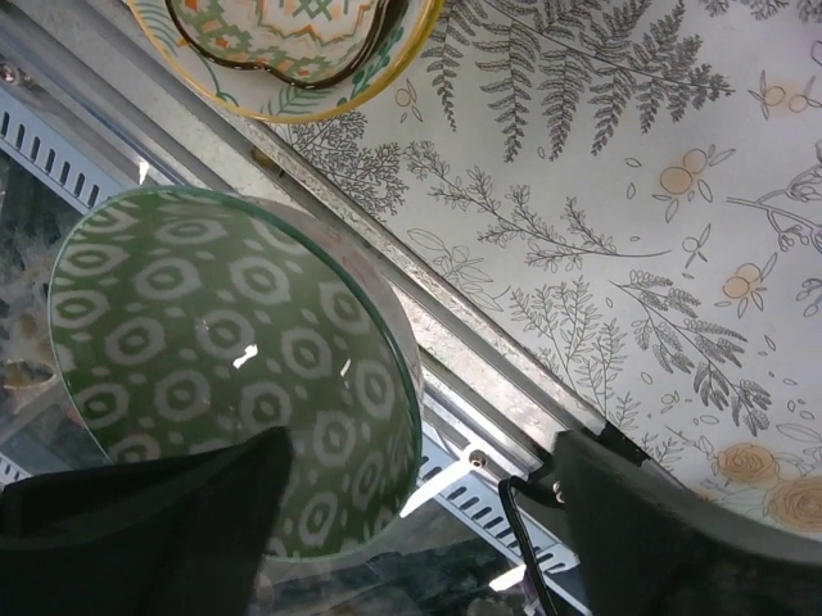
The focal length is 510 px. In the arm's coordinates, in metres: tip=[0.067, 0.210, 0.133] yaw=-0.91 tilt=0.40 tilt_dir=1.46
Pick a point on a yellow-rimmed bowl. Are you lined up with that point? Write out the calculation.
Yellow-rimmed bowl: at (258, 95)
Where the gripper would land: (485, 219)
Offset right in the picture ≈ -0.079 m
Offset up in the picture ≈ 0.063 m
Picture right, in the arm's axes = (cos(yaw), sin(yaw)) = (cos(-0.91), sin(-0.91)) = (0.614, -0.790)
Picture up, in the arm's axes = (-sin(yaw), cos(yaw)) = (0.790, 0.614)
Move = offset right × picture right + offset up × picture up = -0.079 × (0.614, -0.790) + 0.063 × (0.790, 0.614) = (0.001, 0.101) m
Goal = tip + move = (0.067, 0.210) + (0.001, 0.101) = (0.068, 0.311) m
Distance to move = √(0.001² + 0.101²) = 0.101 m
Lined up (within 0.02 m)? 0.101 ≥ 0.02, so no
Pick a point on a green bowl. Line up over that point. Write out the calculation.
Green bowl: at (207, 326)
Where the gripper would land: (485, 219)
Offset right in the picture ≈ -0.083 m
Offset up in the picture ≈ -0.008 m
Picture right, in the arm's axes = (cos(yaw), sin(yaw)) = (cos(-0.91), sin(-0.91)) = (0.614, -0.790)
Picture up, in the arm's axes = (-sin(yaw), cos(yaw)) = (0.790, 0.614)
Move = offset right × picture right + offset up × picture up = -0.083 × (0.614, -0.790) + (-0.008) × (0.790, 0.614) = (-0.057, 0.061) m
Goal = tip + move = (0.067, 0.210) + (-0.057, 0.061) = (0.010, 0.271) m
Distance to move = √((-0.057)² + 0.061²) = 0.083 m
Lined up already (within 0.02 m)? 0.083 ≥ 0.02, so no
